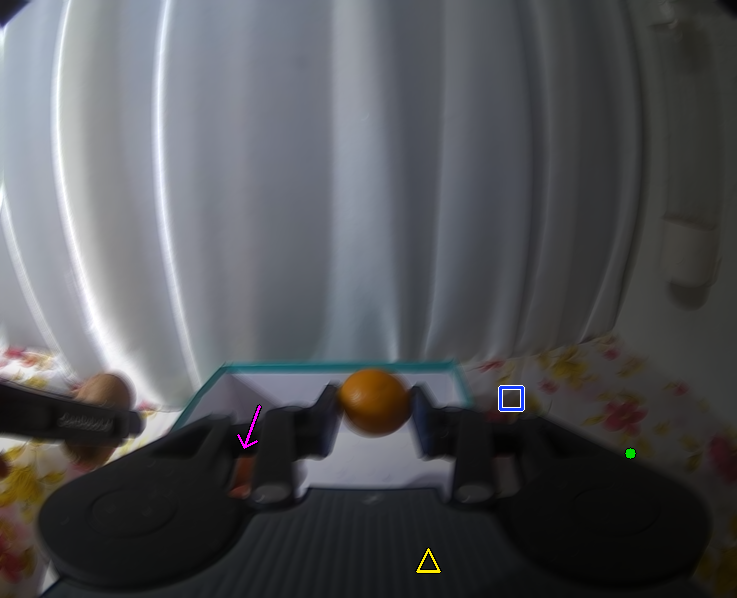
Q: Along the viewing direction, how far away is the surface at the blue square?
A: ~45.3 cm
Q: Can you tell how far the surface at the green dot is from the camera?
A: ~31.6 cm
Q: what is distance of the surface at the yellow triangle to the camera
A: ~4.1 cm
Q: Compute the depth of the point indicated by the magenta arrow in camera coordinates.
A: ~8.4 cm
